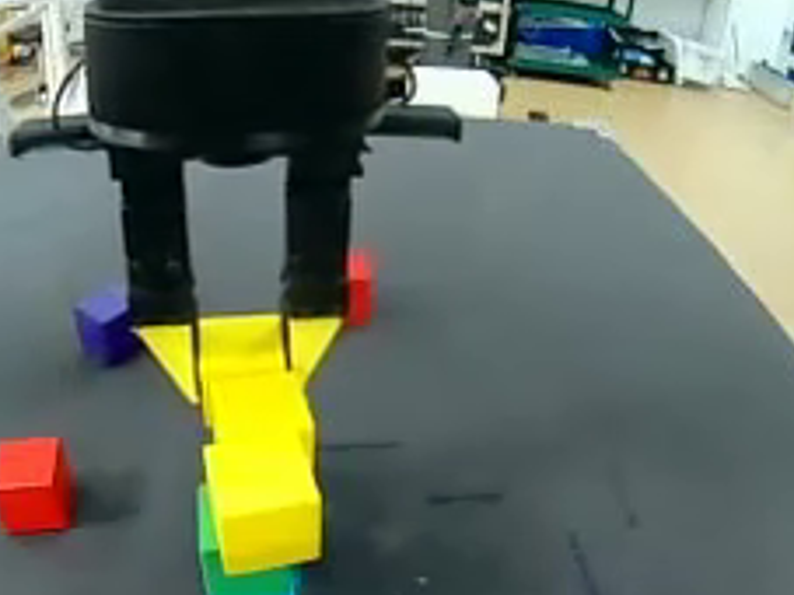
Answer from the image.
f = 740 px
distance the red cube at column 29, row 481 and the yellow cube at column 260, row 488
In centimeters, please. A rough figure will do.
13 centimeters
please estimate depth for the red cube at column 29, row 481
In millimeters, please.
275 millimeters
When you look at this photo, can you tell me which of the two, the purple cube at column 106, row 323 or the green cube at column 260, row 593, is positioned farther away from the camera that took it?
the purple cube
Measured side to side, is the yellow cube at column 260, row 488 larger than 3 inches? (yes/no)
no
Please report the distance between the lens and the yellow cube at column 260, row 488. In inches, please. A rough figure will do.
8 inches
